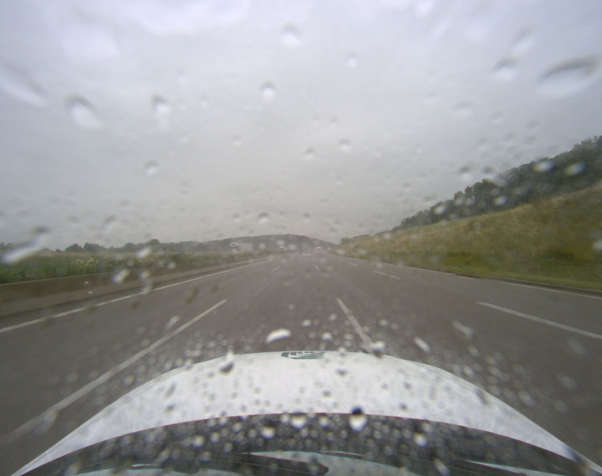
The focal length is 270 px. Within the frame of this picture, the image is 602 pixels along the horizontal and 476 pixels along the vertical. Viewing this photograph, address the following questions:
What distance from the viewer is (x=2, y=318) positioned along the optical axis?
6365 mm

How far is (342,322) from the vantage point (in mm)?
5681

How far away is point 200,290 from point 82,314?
4191 millimetres

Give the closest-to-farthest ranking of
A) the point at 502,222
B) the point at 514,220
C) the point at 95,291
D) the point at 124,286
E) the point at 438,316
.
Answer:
the point at 438,316, the point at 95,291, the point at 124,286, the point at 514,220, the point at 502,222

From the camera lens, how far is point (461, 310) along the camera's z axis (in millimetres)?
6686

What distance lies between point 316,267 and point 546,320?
19.2m

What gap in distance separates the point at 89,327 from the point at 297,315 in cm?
452

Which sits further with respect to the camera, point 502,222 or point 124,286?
point 502,222

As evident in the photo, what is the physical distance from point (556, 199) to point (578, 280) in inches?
518

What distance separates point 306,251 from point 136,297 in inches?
1820

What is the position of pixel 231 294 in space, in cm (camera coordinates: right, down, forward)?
(-252, 202, 963)

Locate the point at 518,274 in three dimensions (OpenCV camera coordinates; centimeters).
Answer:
(1064, 179, 1324)

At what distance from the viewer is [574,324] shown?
519 cm

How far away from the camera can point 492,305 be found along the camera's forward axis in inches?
277

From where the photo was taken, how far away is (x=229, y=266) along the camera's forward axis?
2584cm

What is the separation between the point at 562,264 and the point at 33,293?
22.1 meters

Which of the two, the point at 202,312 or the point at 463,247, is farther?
the point at 463,247

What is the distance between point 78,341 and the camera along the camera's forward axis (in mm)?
4819

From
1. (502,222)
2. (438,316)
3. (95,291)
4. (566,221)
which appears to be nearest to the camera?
(438,316)

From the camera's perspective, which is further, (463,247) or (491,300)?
(463,247)

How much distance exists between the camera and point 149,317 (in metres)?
6.45

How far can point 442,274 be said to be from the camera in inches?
596

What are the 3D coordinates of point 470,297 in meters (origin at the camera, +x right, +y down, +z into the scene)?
(5.19, 1.80, 8.22)
